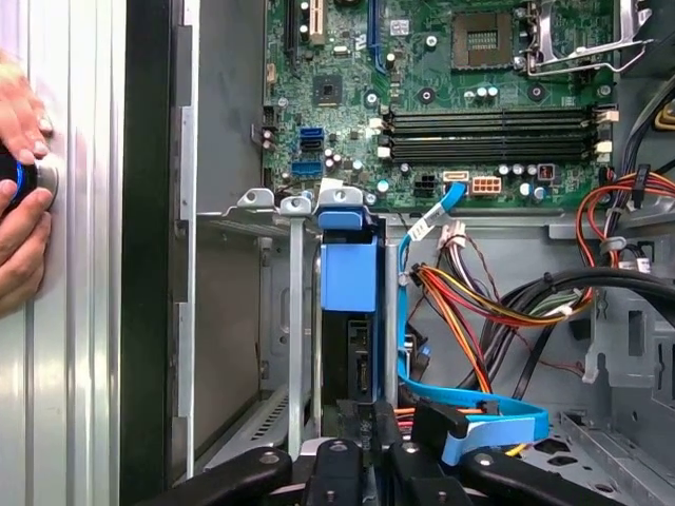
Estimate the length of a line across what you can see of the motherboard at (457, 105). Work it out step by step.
Actual span ≈ 23.6 cm
Edge pixels: (265, 105), (611, 105)
Span in the image = 611 − 265 = 346 px
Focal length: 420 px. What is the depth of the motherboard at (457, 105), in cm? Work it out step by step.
Distance = focal length × actual span / span in the image = 420 × 23.6 / 346 = 28.6 cm
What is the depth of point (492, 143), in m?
0.289
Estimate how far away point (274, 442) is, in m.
0.212
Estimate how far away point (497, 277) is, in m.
0.302
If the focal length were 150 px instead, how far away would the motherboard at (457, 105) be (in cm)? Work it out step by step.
Distance = focal length × actual span / span in the image = 150 × 23.6 / 346 = 10.2 cm
